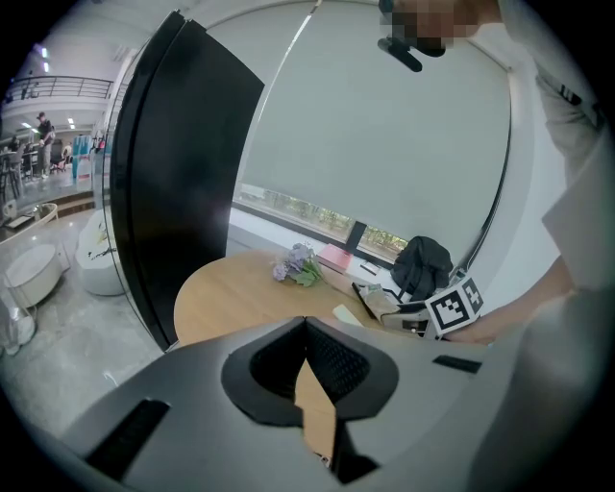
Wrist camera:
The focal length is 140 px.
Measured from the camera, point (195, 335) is 19.0 centimetres away.
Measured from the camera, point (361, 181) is 75.5 centimetres away.
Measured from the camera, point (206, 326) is 21.4 centimetres away.
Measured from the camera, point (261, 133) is 76.5 centimetres away.
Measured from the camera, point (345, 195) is 80.3 centimetres away.
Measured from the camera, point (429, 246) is 71.0 centimetres away.
